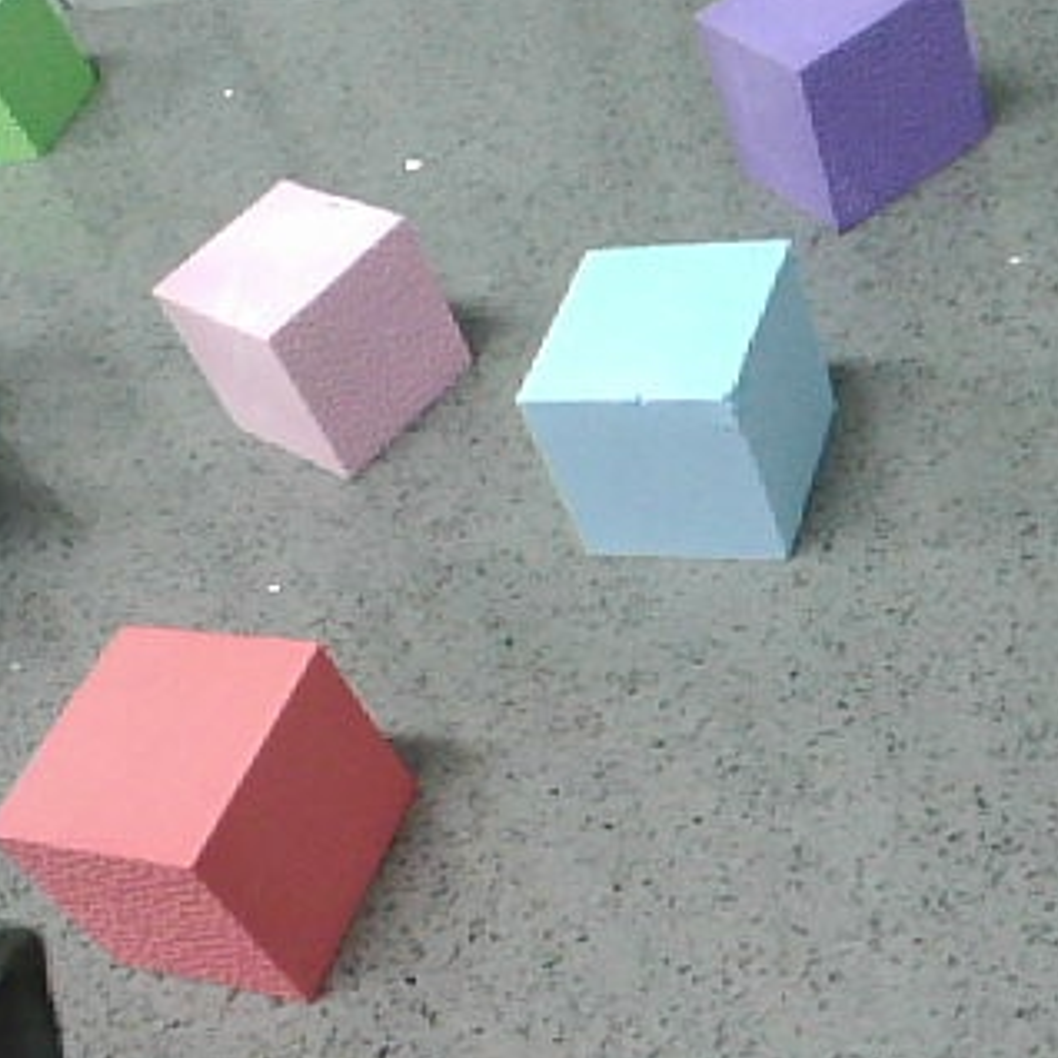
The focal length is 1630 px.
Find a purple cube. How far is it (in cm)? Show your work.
Location: (846, 71)
Opposite edges: (737, 142), (959, 2)
Size in the image = √((959 - 737)² + (142 - 2)²) = 262 px
Actual size ≈ 8.1 cm
Distance from the camera = focal length × actual size / size in the image = 1630 × 8.1 / 262 = 50.4 cm
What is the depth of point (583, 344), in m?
0.42
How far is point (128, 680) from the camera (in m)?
0.39
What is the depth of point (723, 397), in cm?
38.9
